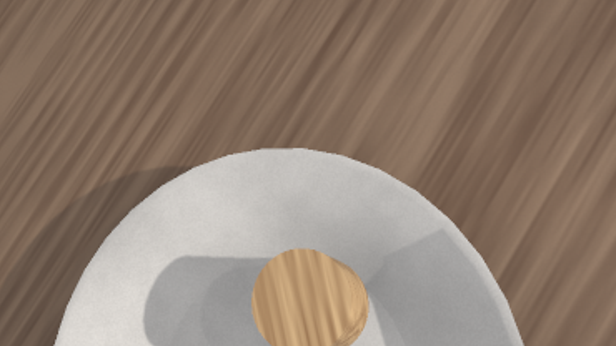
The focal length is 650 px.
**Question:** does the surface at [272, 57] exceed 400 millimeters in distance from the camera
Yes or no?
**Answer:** No.

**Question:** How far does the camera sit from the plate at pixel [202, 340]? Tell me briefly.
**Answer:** 236 millimeters.

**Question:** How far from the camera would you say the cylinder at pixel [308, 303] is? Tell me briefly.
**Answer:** About 200 millimeters.

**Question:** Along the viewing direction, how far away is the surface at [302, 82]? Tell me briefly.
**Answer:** Roughly 254 millimeters.

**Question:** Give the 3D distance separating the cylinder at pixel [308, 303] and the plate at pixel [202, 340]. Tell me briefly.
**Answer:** Estimated: 56 millimeters.

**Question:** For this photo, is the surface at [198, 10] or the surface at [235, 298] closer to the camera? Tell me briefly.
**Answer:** Going with the surface at [235, 298].

